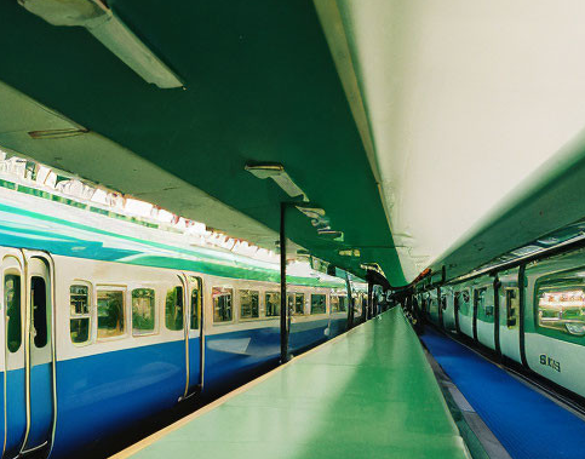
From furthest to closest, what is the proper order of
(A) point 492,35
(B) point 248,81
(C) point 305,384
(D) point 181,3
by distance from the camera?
(C) point 305,384 → (B) point 248,81 → (A) point 492,35 → (D) point 181,3

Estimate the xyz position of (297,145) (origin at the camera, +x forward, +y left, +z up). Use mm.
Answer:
(4151, -19, 589)

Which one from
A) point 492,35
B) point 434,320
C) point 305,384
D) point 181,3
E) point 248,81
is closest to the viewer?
point 181,3

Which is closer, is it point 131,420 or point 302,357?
point 131,420

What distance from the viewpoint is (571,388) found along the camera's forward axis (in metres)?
10.3

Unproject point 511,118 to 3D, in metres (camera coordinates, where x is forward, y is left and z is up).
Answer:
(3.49, -1.20, 0.63)

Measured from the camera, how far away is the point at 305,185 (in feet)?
18.8

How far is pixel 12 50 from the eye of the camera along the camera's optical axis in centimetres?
234

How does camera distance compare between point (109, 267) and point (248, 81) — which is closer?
point (248, 81)

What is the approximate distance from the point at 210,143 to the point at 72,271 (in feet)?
6.13

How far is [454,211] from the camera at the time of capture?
711 cm

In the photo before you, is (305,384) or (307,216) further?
(307,216)

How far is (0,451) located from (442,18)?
3.85m

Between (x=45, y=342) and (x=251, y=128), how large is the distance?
245cm

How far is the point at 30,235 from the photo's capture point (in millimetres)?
4405

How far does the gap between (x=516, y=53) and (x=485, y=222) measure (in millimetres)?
5282

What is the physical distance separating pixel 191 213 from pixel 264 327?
4.06 m

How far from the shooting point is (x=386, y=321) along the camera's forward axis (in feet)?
67.9

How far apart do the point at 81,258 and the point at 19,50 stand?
3.06 meters

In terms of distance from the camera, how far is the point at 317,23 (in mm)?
2203

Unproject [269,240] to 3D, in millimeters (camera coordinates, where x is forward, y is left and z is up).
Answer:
(11333, 481, -204)

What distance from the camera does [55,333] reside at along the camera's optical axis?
4559mm

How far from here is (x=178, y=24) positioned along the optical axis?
2215 mm
